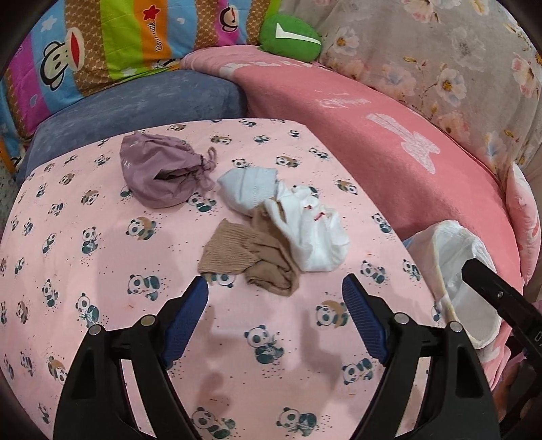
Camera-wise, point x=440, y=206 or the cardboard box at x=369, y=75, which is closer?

Can't see any cardboard box.

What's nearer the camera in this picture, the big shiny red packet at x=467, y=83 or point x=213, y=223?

Not in the image.

Is point x=389, y=215 more than 52 cm from where the picture was taken?

No.

camera to point x=231, y=344 longer than camera to the beige rag at x=249, y=257?

No.

